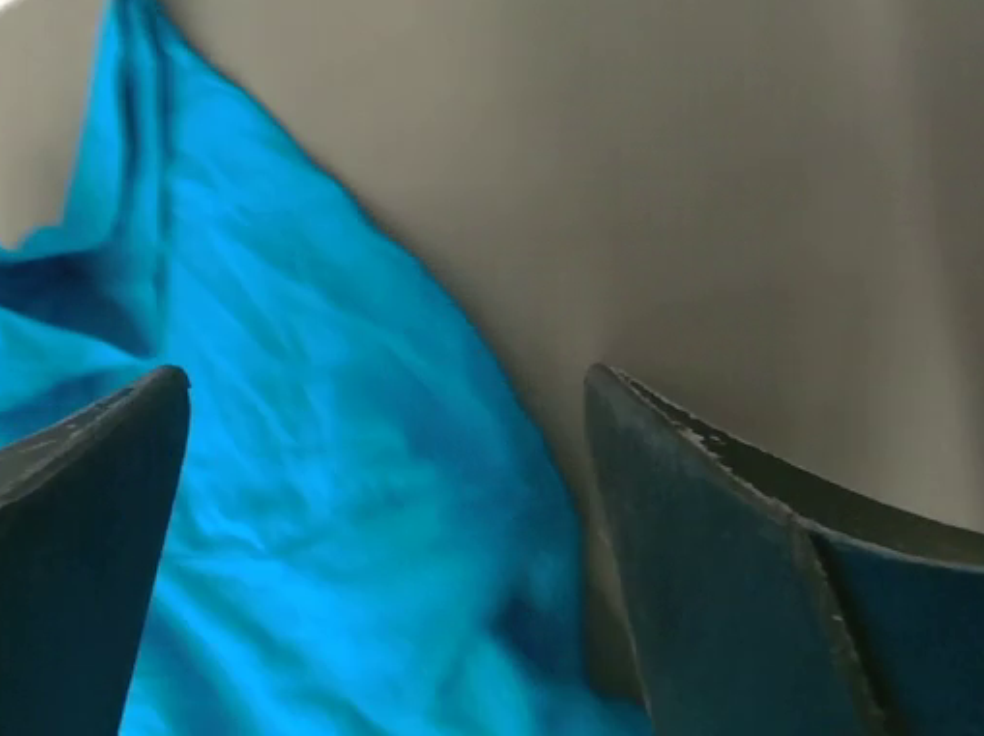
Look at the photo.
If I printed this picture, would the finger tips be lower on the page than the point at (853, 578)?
No.
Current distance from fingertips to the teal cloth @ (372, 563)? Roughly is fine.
2 in.
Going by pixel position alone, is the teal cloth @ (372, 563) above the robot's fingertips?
No.
